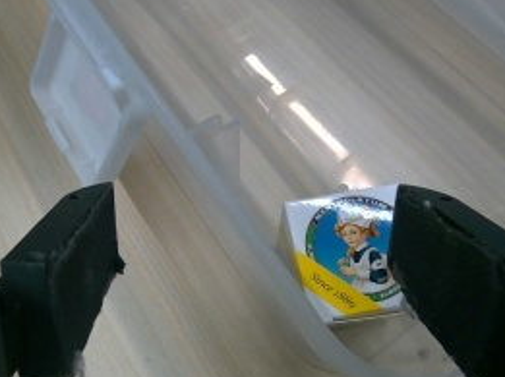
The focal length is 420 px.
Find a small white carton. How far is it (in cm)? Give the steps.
Pixel: (345, 254)
Edge pixels: (338, 194), (359, 318)
Apparent size = √((359 - 338)² + (318 - 194)²) = 126 px
Physical size ≈ 4.3 cm
Depth = focal length · physical size / apparent size = 420 · 4.3 / 126 = 14.3 cm
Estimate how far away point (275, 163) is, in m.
0.23
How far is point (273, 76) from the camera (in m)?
0.26
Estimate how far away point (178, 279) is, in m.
0.21
